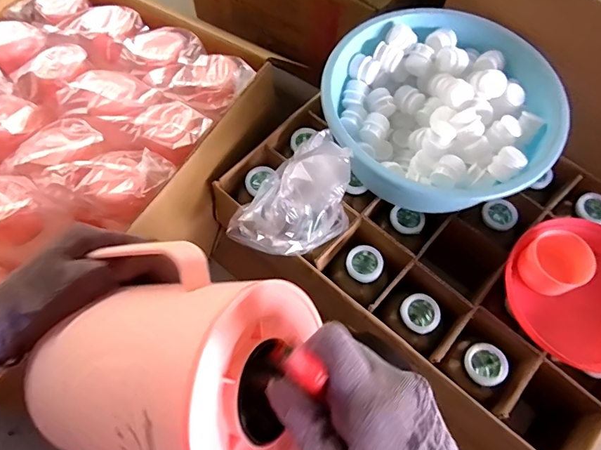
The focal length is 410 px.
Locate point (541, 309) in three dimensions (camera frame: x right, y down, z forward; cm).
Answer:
(37.4, 13.2, 62.5)

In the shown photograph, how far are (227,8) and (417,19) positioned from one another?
545 mm

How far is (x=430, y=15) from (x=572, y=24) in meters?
0.23

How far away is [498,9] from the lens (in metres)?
0.74

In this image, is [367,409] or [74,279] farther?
[74,279]

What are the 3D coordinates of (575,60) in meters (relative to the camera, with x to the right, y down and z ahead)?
(0.477, -0.285, 0.714)

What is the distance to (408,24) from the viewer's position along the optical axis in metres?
0.74

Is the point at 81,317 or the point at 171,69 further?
the point at 171,69

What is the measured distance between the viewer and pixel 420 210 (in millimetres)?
690

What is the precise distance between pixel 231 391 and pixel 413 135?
1.911ft

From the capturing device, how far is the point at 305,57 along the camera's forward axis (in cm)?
101.1

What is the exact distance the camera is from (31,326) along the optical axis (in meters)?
0.28

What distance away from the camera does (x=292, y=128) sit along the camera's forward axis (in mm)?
783

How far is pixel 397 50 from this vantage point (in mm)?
702

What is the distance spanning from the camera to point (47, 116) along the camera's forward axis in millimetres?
706

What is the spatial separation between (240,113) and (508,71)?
18.27 inches

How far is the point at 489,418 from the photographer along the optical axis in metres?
0.60

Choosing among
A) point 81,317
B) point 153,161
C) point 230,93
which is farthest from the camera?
point 230,93

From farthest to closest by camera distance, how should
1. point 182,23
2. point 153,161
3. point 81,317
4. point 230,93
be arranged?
point 182,23
point 230,93
point 153,161
point 81,317

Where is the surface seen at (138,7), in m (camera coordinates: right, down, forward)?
(-0.321, -0.432, 0.840)

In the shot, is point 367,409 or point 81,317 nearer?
point 367,409

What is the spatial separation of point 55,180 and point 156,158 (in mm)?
155

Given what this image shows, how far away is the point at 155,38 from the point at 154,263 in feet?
2.02
